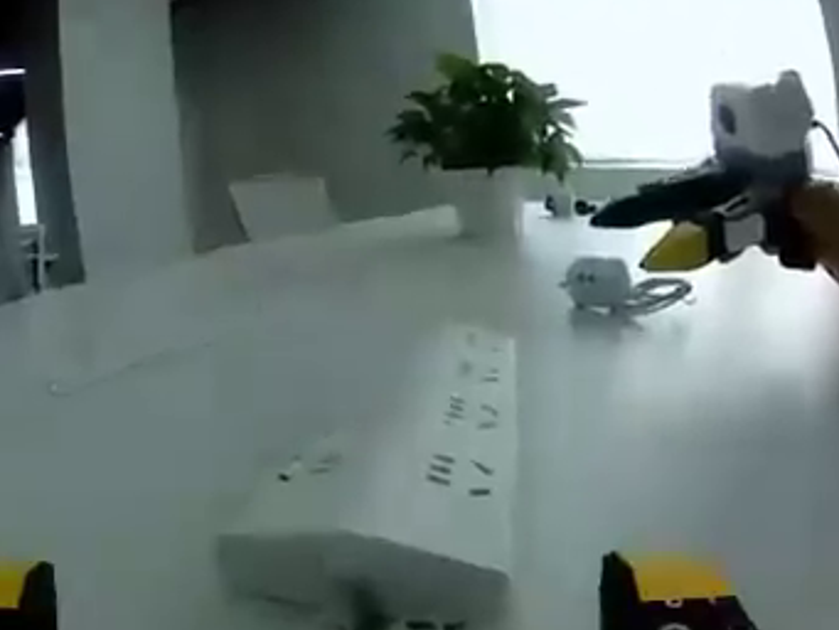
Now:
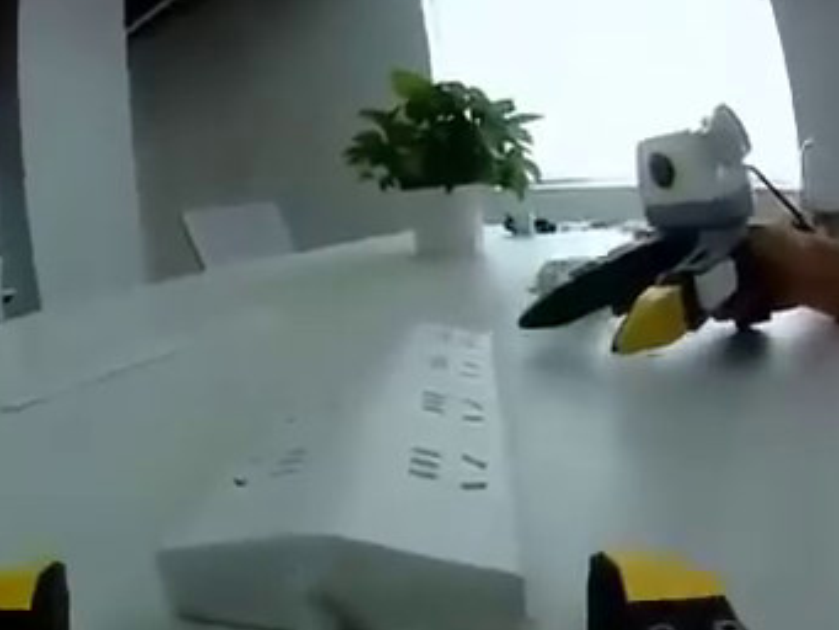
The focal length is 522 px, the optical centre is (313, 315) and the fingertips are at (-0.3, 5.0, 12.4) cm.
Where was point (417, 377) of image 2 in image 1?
[442, 383]
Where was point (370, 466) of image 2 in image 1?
[392, 470]
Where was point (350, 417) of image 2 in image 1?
[380, 419]
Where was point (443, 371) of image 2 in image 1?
[467, 377]
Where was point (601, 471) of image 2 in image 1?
[610, 480]
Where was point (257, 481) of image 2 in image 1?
[298, 477]
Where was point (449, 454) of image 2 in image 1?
[461, 460]
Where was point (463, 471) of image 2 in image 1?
[473, 477]
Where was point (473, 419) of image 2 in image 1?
[488, 426]
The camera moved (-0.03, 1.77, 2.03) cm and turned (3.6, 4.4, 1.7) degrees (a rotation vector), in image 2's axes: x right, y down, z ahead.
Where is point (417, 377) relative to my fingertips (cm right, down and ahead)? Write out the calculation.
Same point in image 1: (442, 383)
Lens distortion: small
With the camera's turn undone = (442, 383) rotated by (-3.6, -4.4, -1.7) degrees = (404, 412)
Shift in y = 412 - 377 = 35 px
Pixels from centre = 412 - 315 = 97 px
Depth = (focal length · move down - pixels from centre · move ahead) / shift = (522 · 1.77 - 97 · 2.03) / 35 = (923.94 - 196.91) / 35 = 727.03 / 35 = 20.8 cm
Right of the camera = (x - centre x) · depth / focal length = (417 - 313) · 20.8 / 522 = 4.1 cm
Down from the camera = (y - centre y) · depth / focal length = (377 - 315) · 20.8 / 522 = 2.5 cm
Offset = (right, down, depth) - fingertips = (4.1, 2.5, 20.8) - (-0.3, 5.0, 12.4) = (4.4, -2.5, 8.4) cm
Would closing now pinch that exact spot? no
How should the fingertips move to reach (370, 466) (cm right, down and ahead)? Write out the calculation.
Same point in image 1: (392, 470)
Lens distortion: small
With the camera's turn undone = (392, 470) rotated by (-3.6, -4.4, -1.7) degrees = (358, 503)
Shift in y = 503 - 466 = 37 px
Pixels from centre = 503 - 315 = 188 px
Depth = (focal length · move down - pixels from centre · move ahead) / shift = (522 · 1.77 - 188 · 2.03) / 37 = (923.94 - 381.64) / 37 = 542.3 / 37 = 14.7 cm
Right of the camera = (x - centre x) · depth / focal length = (370 - 313) · 14.7 / 522 = 1.6 cm
Down from the camera = (y - centre y) · depth / focal length = (466 - 315) · 14.7 / 522 = 4.3 cm
Offset = (right, down, depth) - fingertips = (1.6, 4.3, 14.7) - (-0.3, 5.0, 12.4) = (1.9, -0.7, 2.3) cm
Would closing now pinch that exact spot? no
